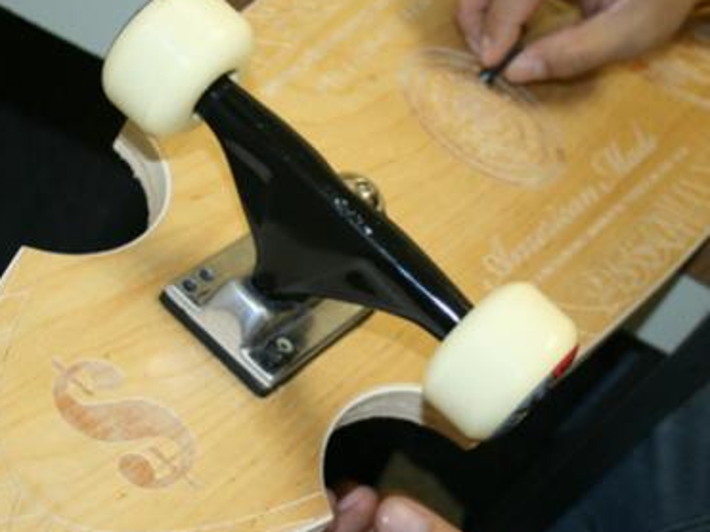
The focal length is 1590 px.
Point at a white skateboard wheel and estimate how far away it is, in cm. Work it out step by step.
Pixel: (500, 360)
Edge pixels: (446, 416), (554, 305)
Apparent size = √((554 − 446)² + (416 − 305)²) = 155 px
Physical size ≈ 6.3 cm
Depth = focal length × physical size / apparent size = 1590 × 6.3 / 155 = 64.6 cm
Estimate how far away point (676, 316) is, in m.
0.954
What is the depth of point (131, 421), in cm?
69.0
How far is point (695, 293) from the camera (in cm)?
94.3
